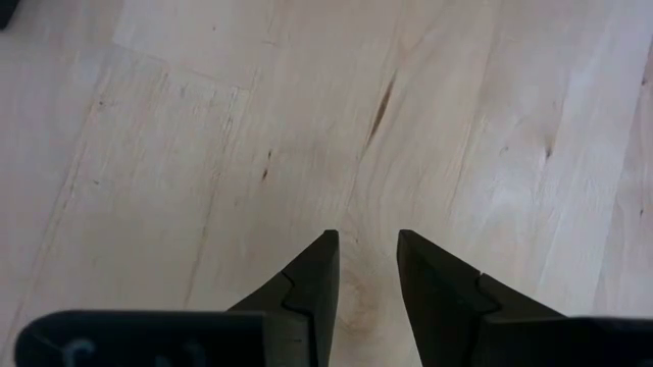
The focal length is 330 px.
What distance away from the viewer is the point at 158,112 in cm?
11.1

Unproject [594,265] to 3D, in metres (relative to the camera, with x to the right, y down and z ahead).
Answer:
(0.135, 0.040, 0.166)

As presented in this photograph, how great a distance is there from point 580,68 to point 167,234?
0.666 feet

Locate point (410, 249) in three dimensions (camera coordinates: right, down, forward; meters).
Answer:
(0.022, 0.017, 0.089)

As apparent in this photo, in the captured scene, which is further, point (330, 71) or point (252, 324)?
point (330, 71)

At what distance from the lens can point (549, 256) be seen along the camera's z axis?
0.158m

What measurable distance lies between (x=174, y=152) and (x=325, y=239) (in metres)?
0.061

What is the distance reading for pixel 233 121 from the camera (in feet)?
0.387

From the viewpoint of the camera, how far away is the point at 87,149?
0.105 metres

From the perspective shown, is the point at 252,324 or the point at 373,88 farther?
the point at 373,88

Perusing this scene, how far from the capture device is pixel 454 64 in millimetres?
144

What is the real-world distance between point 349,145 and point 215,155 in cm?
5.0

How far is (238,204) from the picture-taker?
118mm

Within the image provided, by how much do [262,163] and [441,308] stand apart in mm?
78

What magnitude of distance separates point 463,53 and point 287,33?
0.078m

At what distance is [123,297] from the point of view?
108mm

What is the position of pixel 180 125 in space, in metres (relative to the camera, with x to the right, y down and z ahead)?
(-0.051, -0.021, 0.113)

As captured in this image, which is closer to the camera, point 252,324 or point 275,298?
point 252,324

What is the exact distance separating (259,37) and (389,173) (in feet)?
0.236

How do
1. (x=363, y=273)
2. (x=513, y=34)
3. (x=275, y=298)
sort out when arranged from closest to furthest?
(x=275, y=298), (x=363, y=273), (x=513, y=34)

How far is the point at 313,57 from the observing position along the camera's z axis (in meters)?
0.126

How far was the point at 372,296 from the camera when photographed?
0.435 feet

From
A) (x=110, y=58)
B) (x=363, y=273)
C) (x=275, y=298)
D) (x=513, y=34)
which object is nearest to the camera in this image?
(x=275, y=298)
